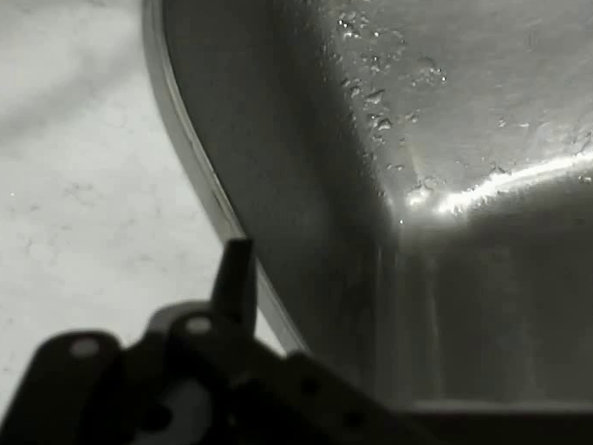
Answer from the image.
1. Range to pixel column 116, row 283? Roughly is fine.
36 cm.
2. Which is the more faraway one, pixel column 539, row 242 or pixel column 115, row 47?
Pixel column 539, row 242.
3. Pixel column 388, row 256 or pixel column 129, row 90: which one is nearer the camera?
Pixel column 129, row 90.
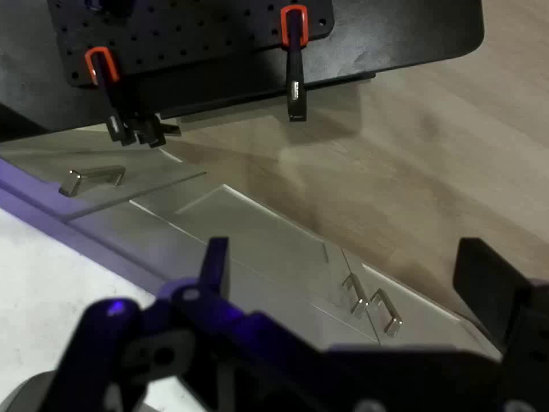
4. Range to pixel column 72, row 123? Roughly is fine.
51 cm.
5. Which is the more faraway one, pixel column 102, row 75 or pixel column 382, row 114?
Pixel column 382, row 114.
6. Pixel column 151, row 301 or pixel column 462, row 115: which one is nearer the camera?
Pixel column 151, row 301.
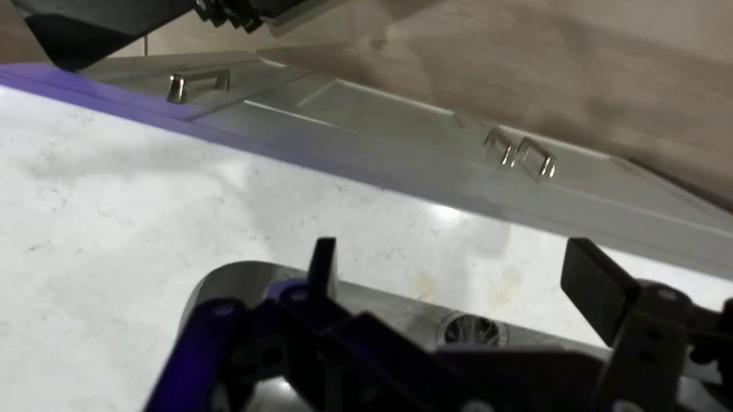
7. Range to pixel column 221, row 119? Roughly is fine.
43 cm.
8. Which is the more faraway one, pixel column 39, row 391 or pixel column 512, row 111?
Pixel column 512, row 111.
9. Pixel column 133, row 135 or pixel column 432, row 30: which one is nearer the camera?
Pixel column 133, row 135.
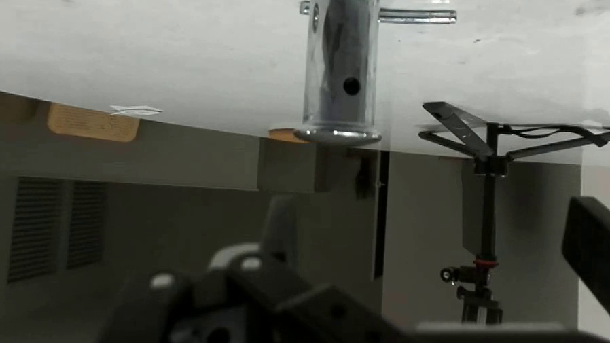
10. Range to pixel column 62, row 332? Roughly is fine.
488 cm.
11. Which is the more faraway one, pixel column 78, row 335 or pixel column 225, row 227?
Pixel column 225, row 227.
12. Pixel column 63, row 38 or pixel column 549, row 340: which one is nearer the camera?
Pixel column 549, row 340.
